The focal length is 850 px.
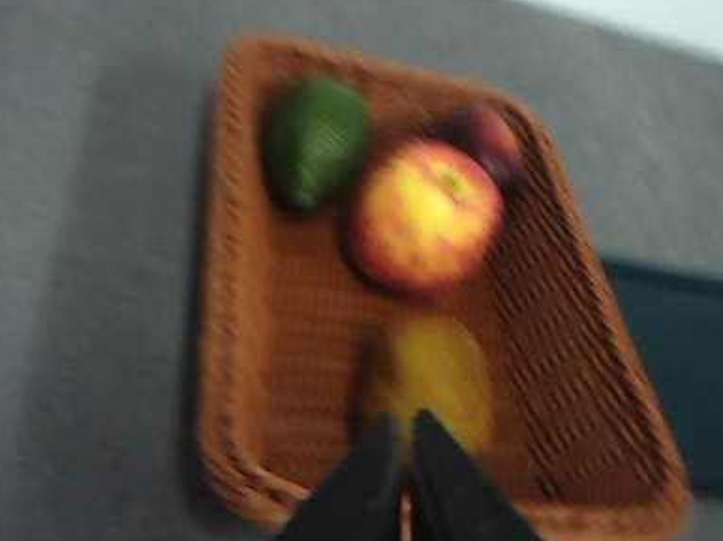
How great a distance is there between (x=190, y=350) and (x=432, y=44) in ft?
1.23

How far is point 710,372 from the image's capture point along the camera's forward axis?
493 mm

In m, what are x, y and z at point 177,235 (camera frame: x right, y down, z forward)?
(-0.091, -0.017, 0.428)

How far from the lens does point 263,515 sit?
27.9 cm

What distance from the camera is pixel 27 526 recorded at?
310 millimetres

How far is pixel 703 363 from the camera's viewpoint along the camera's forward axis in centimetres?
49.8

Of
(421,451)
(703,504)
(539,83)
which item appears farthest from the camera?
(539,83)

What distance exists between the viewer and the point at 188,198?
17.64 inches

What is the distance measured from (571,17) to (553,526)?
607 millimetres

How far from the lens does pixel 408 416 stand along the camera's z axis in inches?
13.13

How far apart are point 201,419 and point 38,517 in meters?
0.07

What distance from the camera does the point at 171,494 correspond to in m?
0.34

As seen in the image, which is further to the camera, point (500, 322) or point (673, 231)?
point (673, 231)

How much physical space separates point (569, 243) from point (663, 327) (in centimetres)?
11.7

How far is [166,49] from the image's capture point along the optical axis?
53.2 centimetres

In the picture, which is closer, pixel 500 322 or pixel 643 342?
pixel 500 322

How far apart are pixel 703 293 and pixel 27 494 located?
0.42m

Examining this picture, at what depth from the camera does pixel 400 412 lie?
335 millimetres

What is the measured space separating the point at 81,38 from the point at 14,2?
0.147 feet

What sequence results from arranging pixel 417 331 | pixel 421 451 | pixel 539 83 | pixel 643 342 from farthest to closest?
1. pixel 539 83
2. pixel 643 342
3. pixel 417 331
4. pixel 421 451

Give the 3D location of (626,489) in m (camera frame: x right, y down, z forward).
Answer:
(0.109, 0.090, 0.351)

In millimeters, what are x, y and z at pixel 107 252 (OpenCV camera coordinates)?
(-118, -9, 405)
